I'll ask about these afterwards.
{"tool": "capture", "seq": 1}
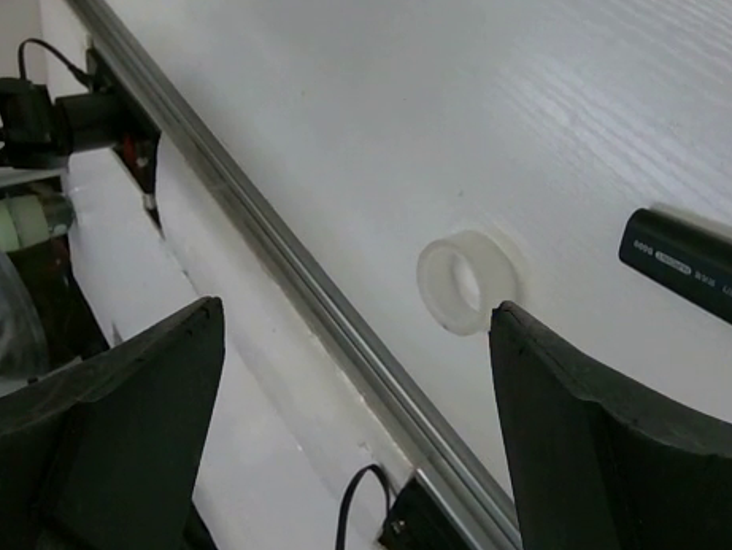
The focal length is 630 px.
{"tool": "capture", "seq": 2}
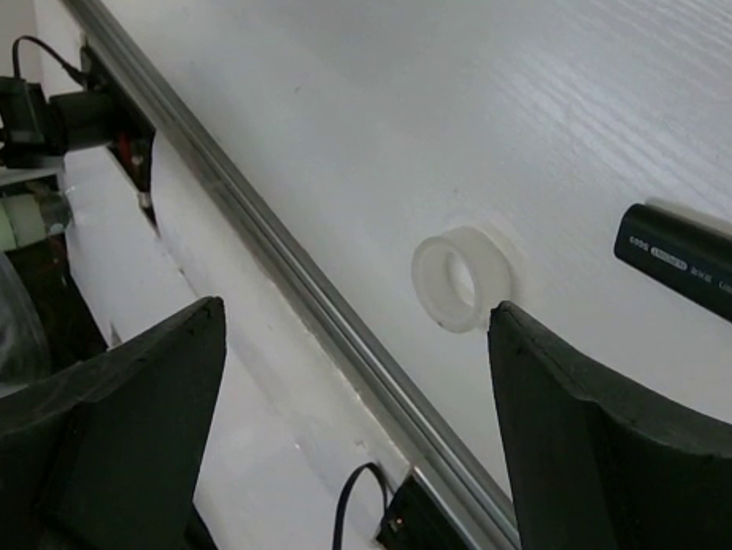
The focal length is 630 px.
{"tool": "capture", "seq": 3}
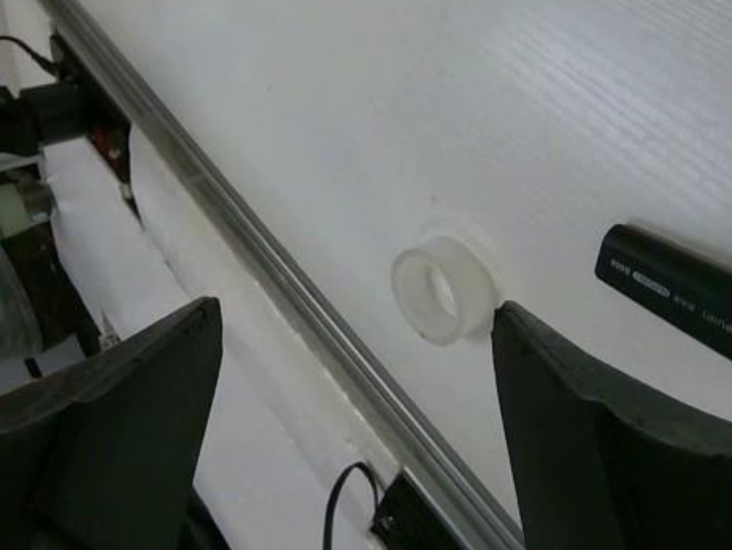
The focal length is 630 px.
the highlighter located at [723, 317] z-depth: 19.4 cm
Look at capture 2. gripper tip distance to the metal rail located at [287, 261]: 33.7 cm
